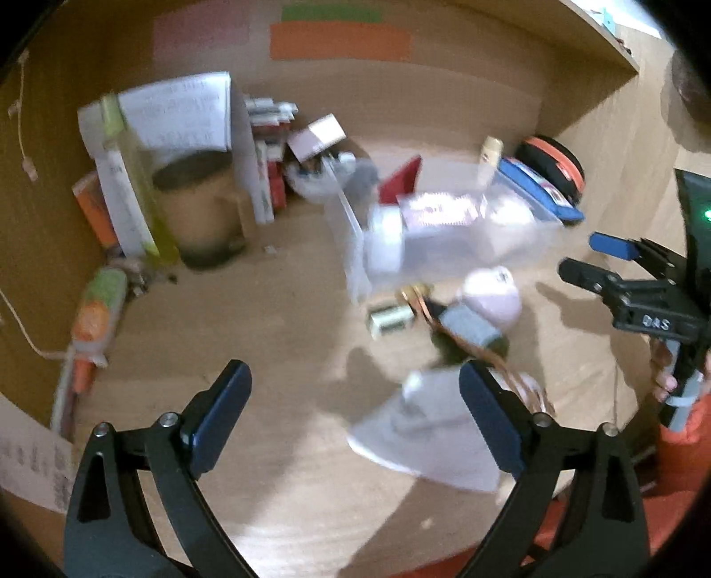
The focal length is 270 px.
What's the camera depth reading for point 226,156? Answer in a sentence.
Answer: Point 226,156 sits 22.9cm from the camera.
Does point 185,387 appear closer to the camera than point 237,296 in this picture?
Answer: Yes
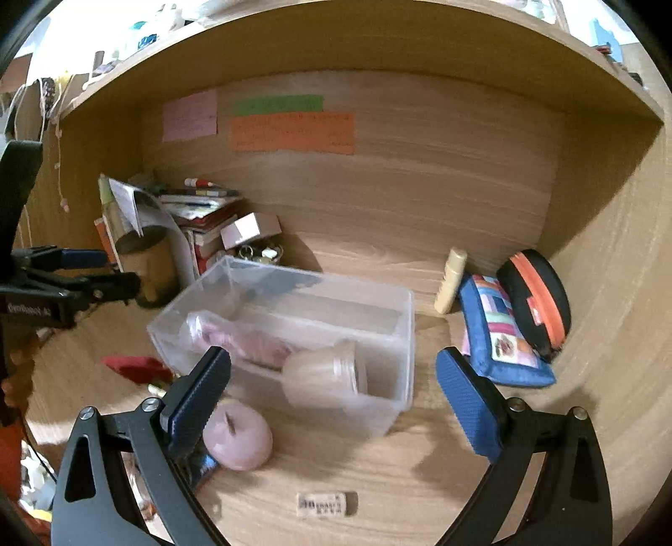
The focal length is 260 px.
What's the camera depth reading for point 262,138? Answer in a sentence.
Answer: Point 262,138 sits 35.8cm from the camera.
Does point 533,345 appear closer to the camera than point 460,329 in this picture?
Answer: Yes
